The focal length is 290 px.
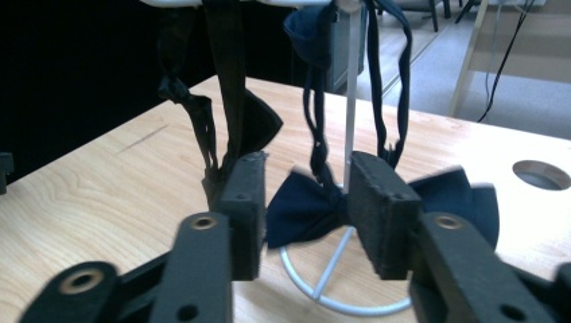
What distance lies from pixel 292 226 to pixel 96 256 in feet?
0.695

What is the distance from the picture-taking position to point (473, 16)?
3.074 m

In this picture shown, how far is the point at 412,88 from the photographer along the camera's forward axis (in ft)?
6.358

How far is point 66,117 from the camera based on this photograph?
35.34 inches

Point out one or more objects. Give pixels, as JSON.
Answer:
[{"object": "navy bow tie", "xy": [306, 207]}]

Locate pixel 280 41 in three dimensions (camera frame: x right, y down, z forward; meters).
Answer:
(-0.015, -0.557, 1.340)

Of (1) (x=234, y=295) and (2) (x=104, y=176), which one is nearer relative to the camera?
(1) (x=234, y=295)

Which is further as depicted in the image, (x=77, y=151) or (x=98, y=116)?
(x=98, y=116)

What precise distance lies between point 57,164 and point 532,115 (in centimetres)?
201.7

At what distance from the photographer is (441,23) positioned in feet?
9.940

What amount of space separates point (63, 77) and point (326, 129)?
872 mm

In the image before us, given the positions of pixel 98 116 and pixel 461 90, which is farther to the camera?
pixel 461 90

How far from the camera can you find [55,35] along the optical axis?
0.819 meters

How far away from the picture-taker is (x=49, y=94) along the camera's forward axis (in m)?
0.842

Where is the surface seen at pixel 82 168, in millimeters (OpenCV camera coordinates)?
(-271, 9, 391)

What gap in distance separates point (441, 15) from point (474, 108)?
227.3cm

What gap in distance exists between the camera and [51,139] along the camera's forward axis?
0.879 meters

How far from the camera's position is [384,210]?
0.250 feet
